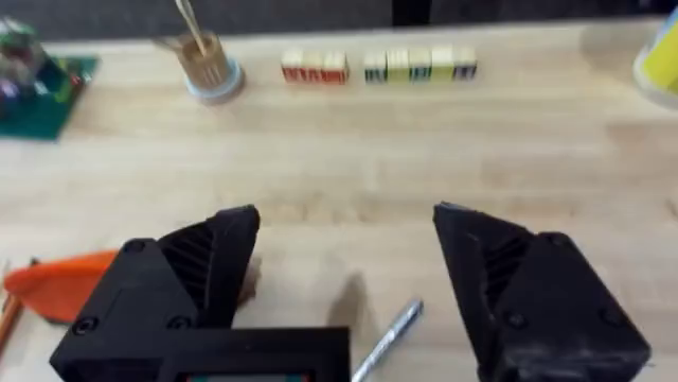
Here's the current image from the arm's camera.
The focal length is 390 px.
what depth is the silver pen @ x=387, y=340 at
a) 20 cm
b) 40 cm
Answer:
b
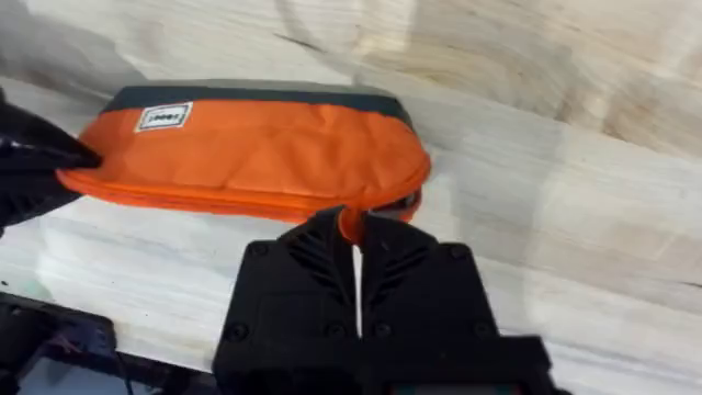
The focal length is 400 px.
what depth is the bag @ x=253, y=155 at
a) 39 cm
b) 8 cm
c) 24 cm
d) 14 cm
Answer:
c
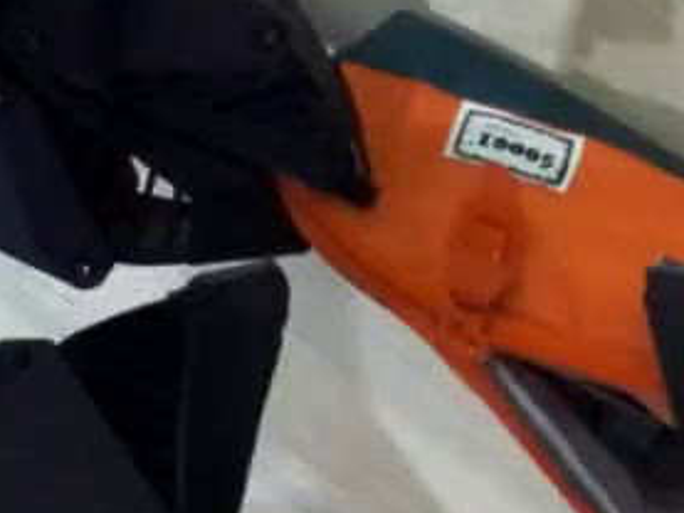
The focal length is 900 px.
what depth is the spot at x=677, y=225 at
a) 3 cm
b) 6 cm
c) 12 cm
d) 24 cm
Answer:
d
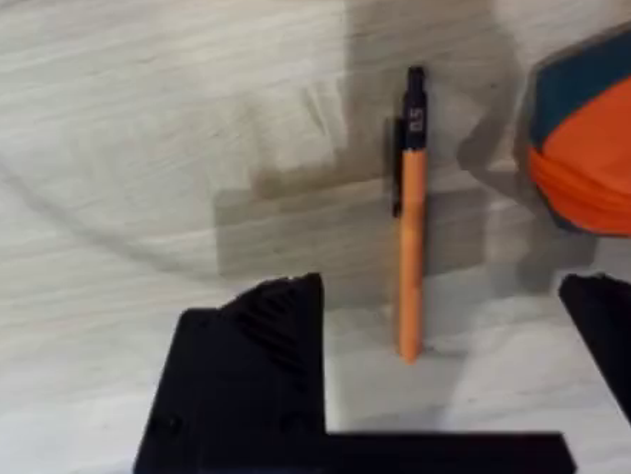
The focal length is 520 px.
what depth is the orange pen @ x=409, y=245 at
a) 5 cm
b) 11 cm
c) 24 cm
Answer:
c
